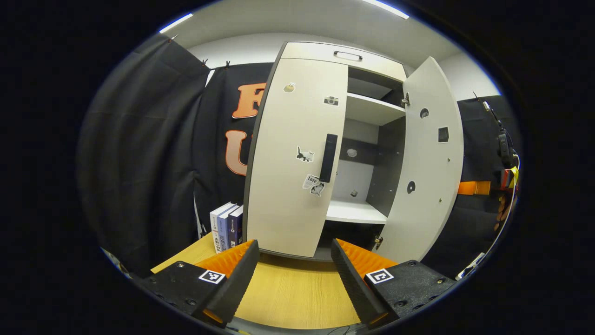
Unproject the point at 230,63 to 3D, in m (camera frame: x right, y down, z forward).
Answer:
(-0.551, -0.996, 0.848)

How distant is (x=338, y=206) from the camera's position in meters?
0.594

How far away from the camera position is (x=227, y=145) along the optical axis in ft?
2.982

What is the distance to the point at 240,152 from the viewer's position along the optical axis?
0.903 m

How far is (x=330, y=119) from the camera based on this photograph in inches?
16.55

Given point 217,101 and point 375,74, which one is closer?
point 375,74

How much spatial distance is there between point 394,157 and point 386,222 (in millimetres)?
287

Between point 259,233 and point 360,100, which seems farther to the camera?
point 259,233

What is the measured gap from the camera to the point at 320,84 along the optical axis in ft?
1.353

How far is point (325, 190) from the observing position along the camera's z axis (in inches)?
17.41

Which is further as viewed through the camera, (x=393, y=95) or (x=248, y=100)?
(x=248, y=100)

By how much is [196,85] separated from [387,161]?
4.264 ft

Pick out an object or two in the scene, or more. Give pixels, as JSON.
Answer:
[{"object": "wooden table", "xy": [288, 298]}, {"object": "shoe cabinet", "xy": [341, 56]}]

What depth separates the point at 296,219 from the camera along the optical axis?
1.518 ft

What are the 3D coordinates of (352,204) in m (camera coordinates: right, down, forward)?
(0.259, 0.189, 0.638)

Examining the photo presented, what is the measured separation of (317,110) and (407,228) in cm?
49.1

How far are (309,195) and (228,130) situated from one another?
780mm

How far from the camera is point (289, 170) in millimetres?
445
